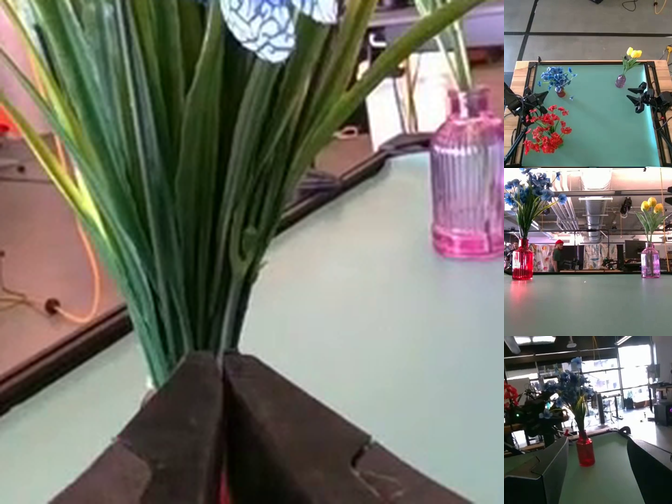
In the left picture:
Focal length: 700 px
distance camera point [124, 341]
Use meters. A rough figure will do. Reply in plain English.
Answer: Point [124, 341] sits 0.51 m from the camera.
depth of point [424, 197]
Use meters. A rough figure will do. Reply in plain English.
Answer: Point [424, 197] has a depth from the camera of 0.72 m.
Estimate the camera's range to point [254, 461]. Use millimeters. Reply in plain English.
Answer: Seen from the camera, point [254, 461] lies at a depth of 81 mm.
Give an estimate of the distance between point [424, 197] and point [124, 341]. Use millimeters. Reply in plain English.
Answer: Measured point to point, point [424, 197] and point [124, 341] are 356 mm apart.
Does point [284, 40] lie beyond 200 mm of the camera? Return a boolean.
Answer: False
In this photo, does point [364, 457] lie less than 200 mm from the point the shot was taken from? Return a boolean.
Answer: True
